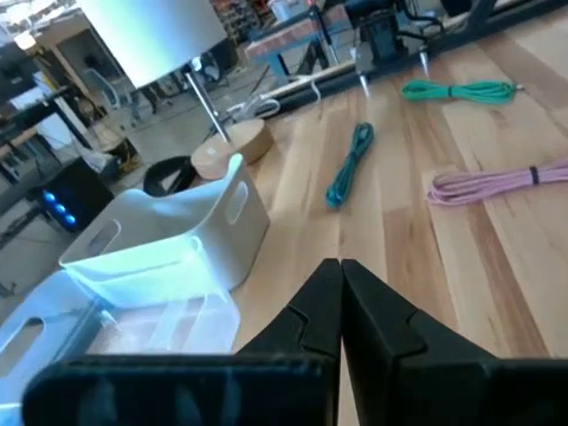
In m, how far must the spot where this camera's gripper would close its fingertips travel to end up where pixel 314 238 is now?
0.282

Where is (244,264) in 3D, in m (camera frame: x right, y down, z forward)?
(-0.038, 0.051, 0.382)

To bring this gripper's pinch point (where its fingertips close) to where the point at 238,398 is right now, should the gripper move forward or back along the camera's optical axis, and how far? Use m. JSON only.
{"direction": "back", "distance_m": 0.073}

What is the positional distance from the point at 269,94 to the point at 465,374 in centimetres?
85.9

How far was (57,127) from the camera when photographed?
434.3 centimetres

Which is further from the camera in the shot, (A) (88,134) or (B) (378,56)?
(A) (88,134)

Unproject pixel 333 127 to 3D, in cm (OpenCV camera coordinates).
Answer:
(7.7, -13.3, 59.1)

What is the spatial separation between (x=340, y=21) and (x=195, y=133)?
8.891 feet

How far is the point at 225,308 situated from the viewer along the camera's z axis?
36.2 cm

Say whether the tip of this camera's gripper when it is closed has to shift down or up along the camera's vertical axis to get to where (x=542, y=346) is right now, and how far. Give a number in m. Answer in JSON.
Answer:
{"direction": "down", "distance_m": 0.056}

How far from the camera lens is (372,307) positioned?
76 mm

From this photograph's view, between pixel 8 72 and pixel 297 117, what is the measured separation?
4557 mm

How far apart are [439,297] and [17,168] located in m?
4.382

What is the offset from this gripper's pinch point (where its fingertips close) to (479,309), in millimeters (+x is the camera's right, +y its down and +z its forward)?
(112, 44, 135)

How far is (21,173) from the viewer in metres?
3.681

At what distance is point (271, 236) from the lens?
42.8 cm

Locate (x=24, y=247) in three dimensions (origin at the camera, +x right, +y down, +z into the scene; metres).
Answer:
(-2.328, 0.315, 3.581)

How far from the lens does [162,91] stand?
5.310 metres

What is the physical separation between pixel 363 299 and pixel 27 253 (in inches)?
158.70

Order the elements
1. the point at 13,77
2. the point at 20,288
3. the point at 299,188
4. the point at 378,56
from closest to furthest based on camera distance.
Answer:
the point at 299,188 < the point at 378,56 < the point at 20,288 < the point at 13,77

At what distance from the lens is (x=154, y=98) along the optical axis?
210.41 inches

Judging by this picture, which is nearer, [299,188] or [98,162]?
[299,188]

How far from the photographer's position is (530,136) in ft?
1.174

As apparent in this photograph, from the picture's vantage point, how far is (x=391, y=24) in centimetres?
63.6

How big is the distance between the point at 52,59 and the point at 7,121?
1.102 m

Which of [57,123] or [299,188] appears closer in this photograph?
[299,188]

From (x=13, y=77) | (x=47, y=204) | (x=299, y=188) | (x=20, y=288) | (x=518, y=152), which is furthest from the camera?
(x=13, y=77)
